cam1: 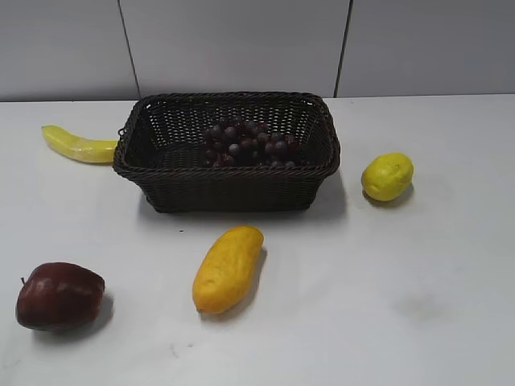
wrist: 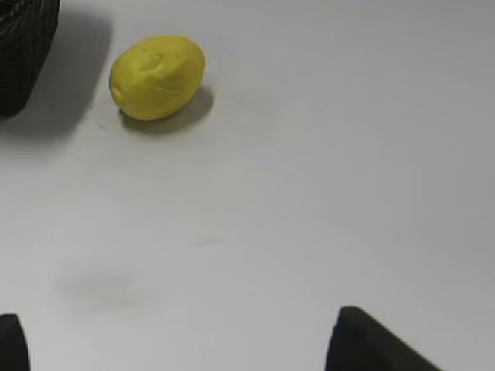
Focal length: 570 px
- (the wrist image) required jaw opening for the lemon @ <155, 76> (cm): 7.5
